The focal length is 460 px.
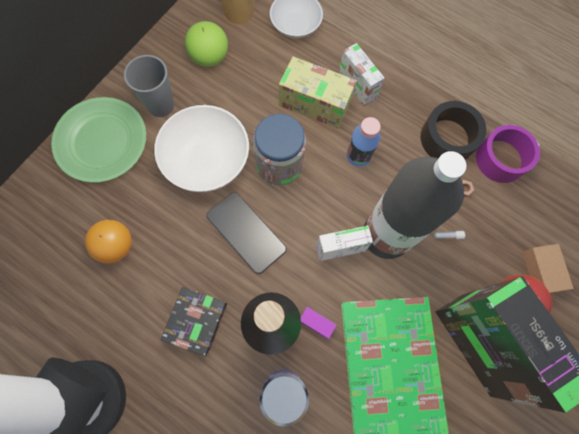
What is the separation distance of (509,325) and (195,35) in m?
0.69

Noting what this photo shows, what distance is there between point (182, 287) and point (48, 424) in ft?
0.85

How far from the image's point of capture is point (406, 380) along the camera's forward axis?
2.331 feet

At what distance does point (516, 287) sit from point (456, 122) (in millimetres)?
393

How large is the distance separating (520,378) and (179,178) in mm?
601

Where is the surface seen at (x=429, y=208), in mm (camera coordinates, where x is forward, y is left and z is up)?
(547, -168, 10)

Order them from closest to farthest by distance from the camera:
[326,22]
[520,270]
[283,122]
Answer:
1. [283,122]
2. [520,270]
3. [326,22]

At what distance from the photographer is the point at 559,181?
0.83 m

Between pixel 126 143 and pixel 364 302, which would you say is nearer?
pixel 364 302

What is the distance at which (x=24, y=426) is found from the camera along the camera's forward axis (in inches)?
20.36

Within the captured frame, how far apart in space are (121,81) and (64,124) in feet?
0.44

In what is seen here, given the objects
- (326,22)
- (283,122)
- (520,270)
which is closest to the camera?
(283,122)

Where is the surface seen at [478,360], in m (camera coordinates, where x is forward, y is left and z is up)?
(0.694, -0.288, -0.218)

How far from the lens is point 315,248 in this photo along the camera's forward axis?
0.79 m

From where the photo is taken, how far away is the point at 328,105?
79.0cm

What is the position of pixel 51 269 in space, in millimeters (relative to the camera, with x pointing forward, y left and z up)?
(768, 400, -88)

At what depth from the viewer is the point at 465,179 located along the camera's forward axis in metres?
0.83

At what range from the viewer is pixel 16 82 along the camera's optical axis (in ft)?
2.74

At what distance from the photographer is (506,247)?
0.80m

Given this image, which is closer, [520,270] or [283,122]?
[283,122]

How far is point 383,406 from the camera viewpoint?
2.295 ft

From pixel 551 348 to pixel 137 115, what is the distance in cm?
74.6
